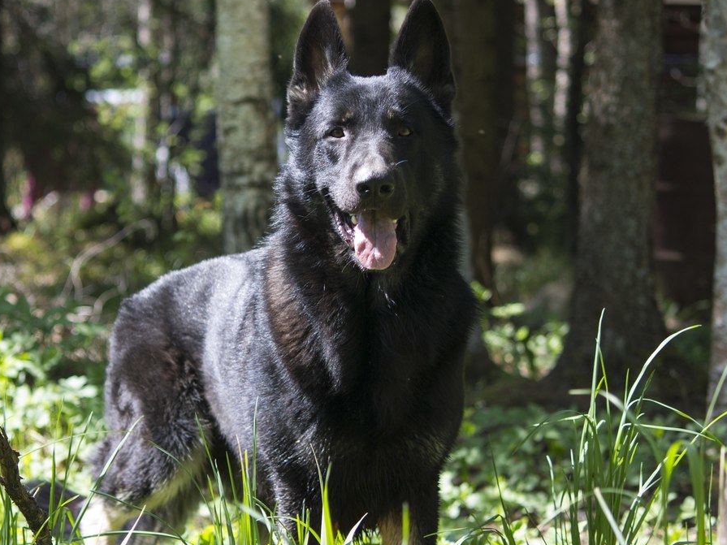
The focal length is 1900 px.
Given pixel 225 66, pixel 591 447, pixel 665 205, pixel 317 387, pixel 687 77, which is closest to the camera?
pixel 591 447

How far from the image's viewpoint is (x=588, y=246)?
1153 centimetres

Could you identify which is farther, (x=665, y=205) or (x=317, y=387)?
(x=665, y=205)

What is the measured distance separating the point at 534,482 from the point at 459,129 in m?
6.61

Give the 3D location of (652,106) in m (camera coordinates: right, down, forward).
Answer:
(1.71, -0.98, 11.28)

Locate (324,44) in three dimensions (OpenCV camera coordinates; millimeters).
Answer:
(-147, -862, 7180)

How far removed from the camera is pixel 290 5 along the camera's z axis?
88.3 feet

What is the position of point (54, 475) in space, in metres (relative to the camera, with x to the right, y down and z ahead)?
(-0.85, 0.56, 5.17)

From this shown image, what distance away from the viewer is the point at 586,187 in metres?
11.6

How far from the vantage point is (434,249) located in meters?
6.48

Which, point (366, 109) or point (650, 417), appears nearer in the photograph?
point (366, 109)

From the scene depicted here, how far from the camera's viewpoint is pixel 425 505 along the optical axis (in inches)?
246

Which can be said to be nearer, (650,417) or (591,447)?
(591,447)

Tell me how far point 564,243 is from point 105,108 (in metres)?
7.04

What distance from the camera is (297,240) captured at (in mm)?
6597

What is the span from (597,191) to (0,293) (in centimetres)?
391

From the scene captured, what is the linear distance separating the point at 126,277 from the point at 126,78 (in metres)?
5.51

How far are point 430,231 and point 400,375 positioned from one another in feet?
2.08

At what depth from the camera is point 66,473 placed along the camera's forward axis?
5041 millimetres

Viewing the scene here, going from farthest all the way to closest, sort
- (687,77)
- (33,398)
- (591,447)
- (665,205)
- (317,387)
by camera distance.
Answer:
(687,77) > (665,205) > (33,398) > (317,387) > (591,447)

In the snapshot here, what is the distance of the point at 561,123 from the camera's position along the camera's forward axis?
1148 inches

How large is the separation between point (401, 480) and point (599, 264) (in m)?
5.55

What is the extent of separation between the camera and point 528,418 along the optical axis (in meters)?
10.6
